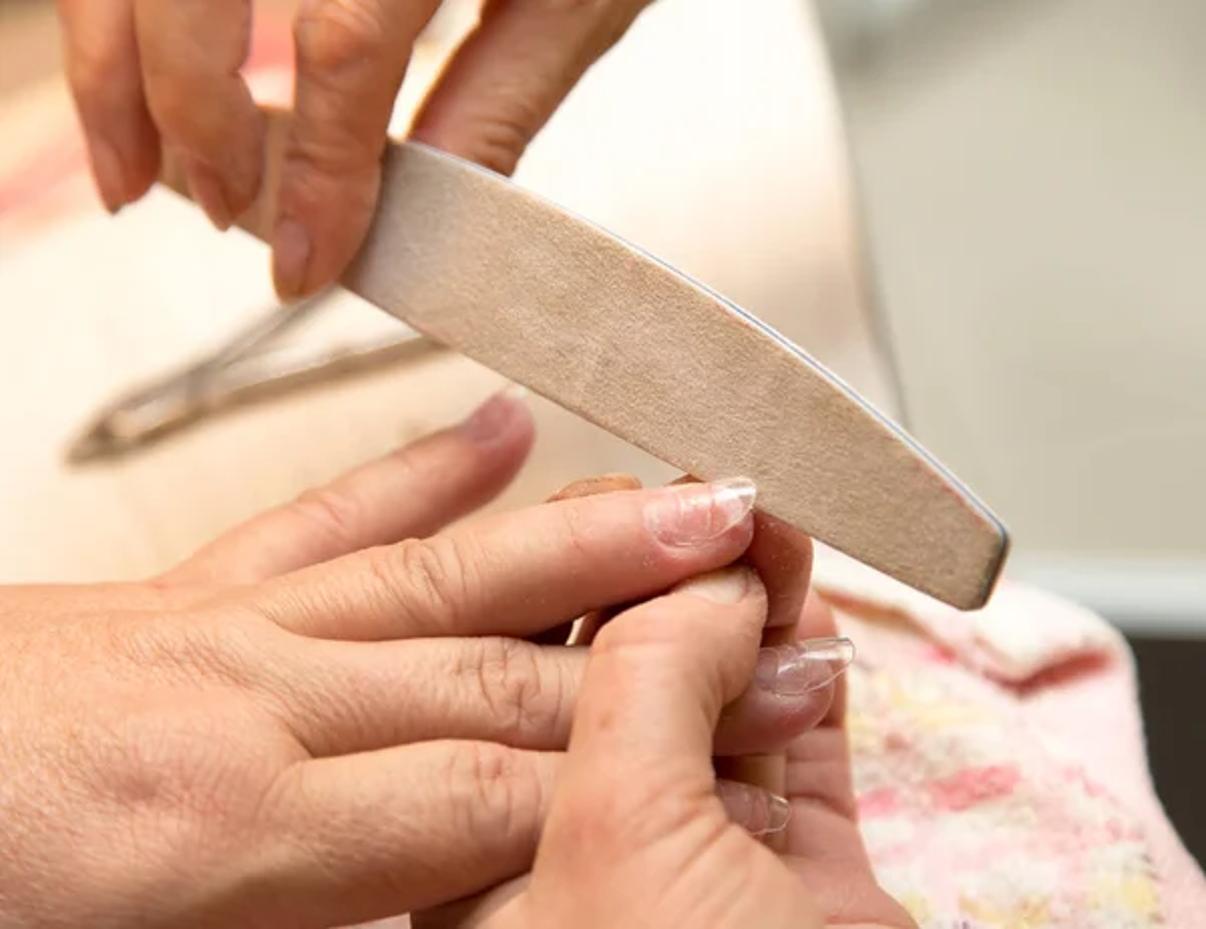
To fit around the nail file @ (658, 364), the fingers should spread 2.6 centimeters.
